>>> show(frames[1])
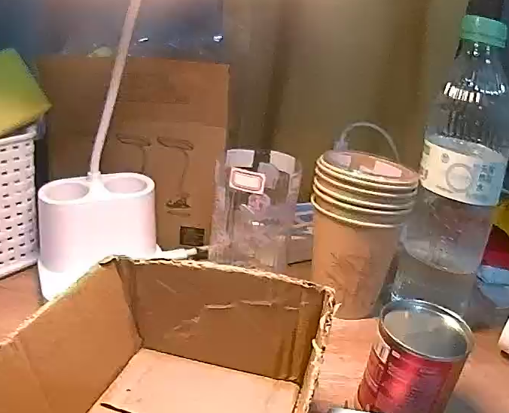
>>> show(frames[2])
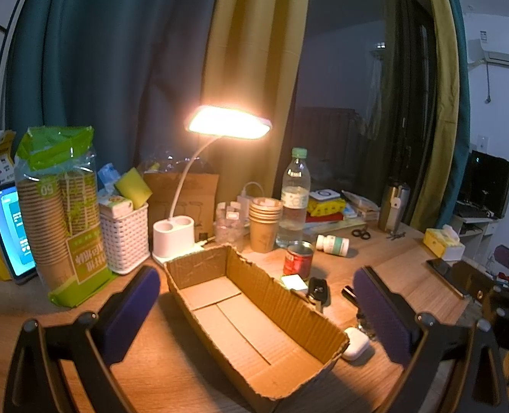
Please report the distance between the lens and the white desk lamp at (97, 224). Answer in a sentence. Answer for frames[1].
Its depth is about 33.3cm.
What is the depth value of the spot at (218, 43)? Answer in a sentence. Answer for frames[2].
Its depth is about 44.5cm.
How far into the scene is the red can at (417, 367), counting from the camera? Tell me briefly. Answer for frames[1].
Maybe 21.4cm.
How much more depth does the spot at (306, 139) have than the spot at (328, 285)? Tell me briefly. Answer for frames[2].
by 51.0cm
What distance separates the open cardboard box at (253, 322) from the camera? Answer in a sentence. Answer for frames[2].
Its depth is about 32.3cm.
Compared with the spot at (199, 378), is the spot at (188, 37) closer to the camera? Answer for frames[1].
No.
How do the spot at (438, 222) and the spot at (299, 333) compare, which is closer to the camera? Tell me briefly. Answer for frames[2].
Going with the spot at (299, 333).
